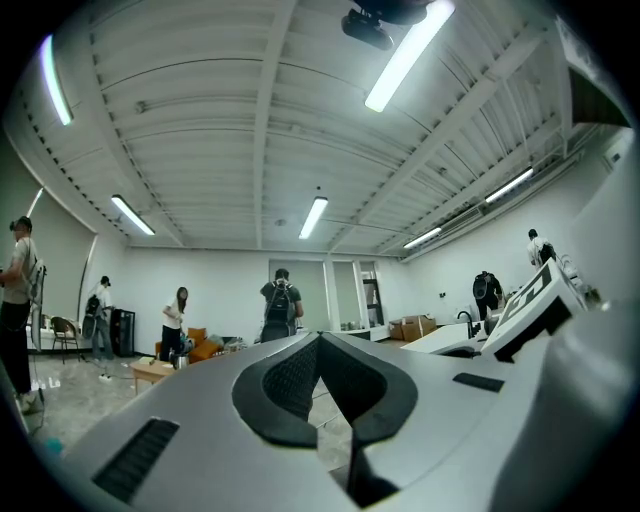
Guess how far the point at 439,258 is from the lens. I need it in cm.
About 403.1 centimetres from the camera.
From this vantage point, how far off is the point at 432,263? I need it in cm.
Its depth is about 425.1 centimetres.
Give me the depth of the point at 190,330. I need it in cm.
236.5 centimetres or so.
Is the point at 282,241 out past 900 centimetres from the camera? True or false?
false
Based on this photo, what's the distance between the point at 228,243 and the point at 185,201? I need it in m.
The distance is about 1.492 metres.
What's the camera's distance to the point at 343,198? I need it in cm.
Somewhere near 247.1 centimetres.
